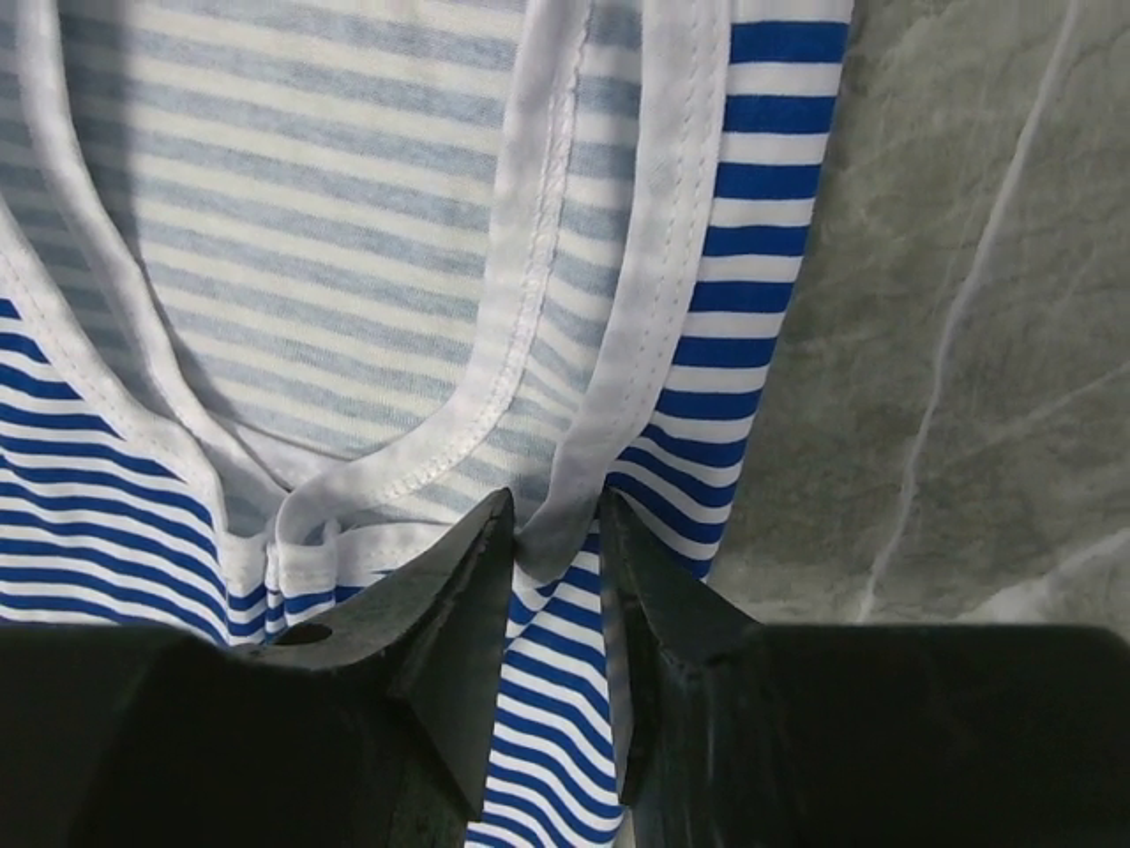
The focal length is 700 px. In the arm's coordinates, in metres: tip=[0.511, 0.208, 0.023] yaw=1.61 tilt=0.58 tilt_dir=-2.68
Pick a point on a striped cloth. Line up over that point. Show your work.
Striped cloth: pixel (108, 537)
Where the gripper would land: (553, 506)
Error right in the image ≈ -0.129 m
Error up in the image ≈ -0.026 m
Image right, in the arm's axes = (cos(yaw), sin(yaw)) = (cos(1.61), sin(1.61)) = (-0.039, 0.999)
Image up, in the arm's axes = (-sin(yaw), cos(yaw)) = (-0.999, -0.039)
Move = error right * image right + error up * image up = -0.129 * (-0.039, 0.999) + (-0.026) * (-0.999, -0.039) = (0.031, -0.128) m
New position = tip + move = (0.511, 0.208) + (0.031, -0.128) = (0.542, 0.080) m
Distance to move = sqrt(0.031^2 + (-0.128)^2) = 0.132 m
Lined up before moving (within 0.02 m)? 0.132 >= 0.02, so no
